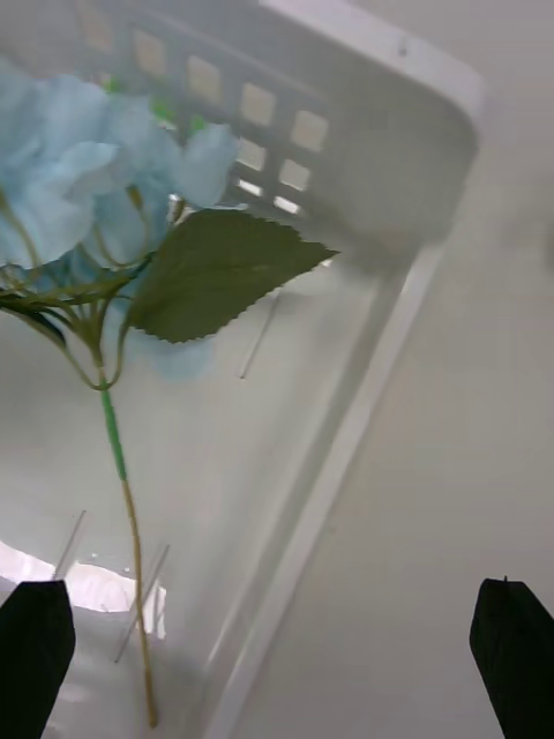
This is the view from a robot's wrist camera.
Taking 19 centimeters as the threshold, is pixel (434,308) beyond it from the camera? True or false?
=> True.
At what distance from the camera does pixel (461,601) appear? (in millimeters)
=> That's 281 millimeters.
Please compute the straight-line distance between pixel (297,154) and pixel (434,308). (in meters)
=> Around 0.13 meters, point to point.
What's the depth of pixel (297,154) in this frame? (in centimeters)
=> That's 21 centimeters.
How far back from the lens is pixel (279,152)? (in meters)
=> Around 0.21 meters.
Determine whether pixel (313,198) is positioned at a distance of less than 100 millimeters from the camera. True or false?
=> False.
